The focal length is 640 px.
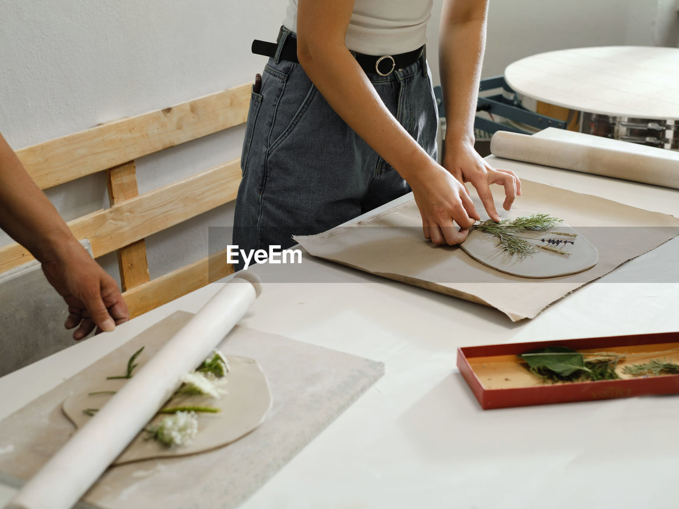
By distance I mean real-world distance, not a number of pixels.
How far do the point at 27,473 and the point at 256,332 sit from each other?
1.12 feet

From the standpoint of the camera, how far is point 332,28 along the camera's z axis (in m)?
1.05

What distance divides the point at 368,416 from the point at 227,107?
185 cm

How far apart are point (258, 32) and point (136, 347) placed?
6.23 ft

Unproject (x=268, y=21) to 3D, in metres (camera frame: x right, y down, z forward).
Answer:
(-0.28, -0.90, 2.48)

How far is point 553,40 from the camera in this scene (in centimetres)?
344

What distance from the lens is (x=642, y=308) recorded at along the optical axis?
95 cm

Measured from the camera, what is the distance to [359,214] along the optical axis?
140 centimetres

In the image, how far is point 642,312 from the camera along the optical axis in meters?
0.94

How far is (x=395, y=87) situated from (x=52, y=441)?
930 mm

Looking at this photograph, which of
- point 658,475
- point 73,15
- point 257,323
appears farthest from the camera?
point 73,15

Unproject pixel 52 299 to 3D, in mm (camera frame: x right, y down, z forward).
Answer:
(-735, 116, 1624)

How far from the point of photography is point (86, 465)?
0.58 m

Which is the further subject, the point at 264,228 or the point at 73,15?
the point at 73,15

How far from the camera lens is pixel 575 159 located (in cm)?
145

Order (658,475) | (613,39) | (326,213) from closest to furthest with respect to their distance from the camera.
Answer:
(658,475), (326,213), (613,39)

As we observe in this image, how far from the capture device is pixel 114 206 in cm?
204

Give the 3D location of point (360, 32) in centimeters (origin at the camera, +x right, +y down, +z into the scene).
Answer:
(4, -42, 122)

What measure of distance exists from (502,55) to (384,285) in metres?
2.90

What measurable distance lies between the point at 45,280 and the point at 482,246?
3.71 feet

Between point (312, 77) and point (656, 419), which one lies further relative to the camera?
point (312, 77)

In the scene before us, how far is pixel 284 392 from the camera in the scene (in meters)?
0.75

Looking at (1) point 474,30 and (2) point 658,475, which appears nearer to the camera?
(2) point 658,475
